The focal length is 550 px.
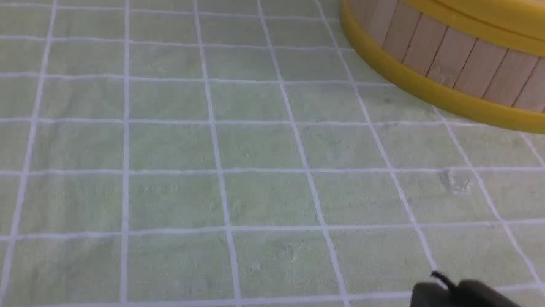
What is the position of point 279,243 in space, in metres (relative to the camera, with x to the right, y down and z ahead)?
(0.003, 0.043, 0.260)

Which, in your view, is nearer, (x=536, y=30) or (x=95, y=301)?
(x=95, y=301)

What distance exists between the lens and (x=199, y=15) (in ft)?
1.301

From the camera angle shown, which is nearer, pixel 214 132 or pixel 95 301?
pixel 95 301

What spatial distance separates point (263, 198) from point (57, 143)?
4.33 inches

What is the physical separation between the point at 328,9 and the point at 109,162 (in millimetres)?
230

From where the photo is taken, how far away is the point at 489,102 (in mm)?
348

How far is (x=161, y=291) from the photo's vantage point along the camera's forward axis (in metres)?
0.229

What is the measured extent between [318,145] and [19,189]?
0.522 feet

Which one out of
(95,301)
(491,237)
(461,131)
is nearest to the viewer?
(95,301)

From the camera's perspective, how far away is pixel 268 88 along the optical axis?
34.7 centimetres

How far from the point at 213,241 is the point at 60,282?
6.9 cm

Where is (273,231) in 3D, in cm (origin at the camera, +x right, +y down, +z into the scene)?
(0.0, 3.7, 26.4)

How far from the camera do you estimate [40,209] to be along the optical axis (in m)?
0.248

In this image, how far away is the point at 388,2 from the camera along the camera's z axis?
35.8 centimetres

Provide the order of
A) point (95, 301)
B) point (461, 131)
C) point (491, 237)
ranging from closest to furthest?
point (95, 301), point (491, 237), point (461, 131)

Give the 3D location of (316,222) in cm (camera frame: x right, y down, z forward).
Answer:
(2.2, 3.4, 27.3)

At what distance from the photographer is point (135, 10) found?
0.386 metres

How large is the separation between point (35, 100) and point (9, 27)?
77mm

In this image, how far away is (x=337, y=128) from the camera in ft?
1.084

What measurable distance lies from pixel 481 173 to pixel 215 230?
16.0 cm

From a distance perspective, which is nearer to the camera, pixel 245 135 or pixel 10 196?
pixel 10 196

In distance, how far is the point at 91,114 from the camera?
0.301 metres
